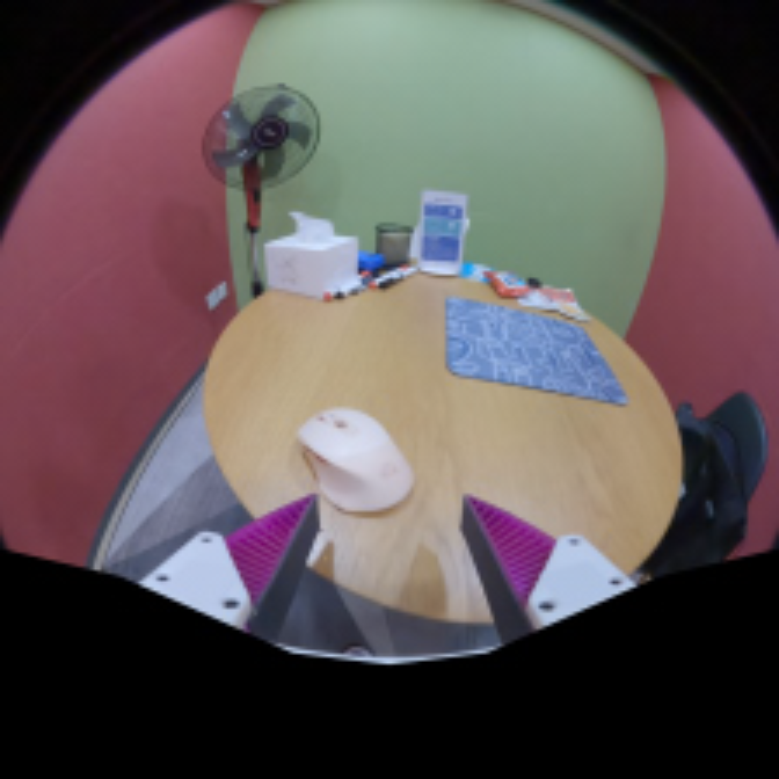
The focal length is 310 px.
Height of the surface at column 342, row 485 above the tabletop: 23 millimetres.
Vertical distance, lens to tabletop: 222 millimetres.
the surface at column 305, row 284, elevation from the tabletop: 24 millimetres.
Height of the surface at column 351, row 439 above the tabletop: 43 millimetres.
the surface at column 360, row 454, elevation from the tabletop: 41 millimetres.
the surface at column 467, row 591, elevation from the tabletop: 0 millimetres.
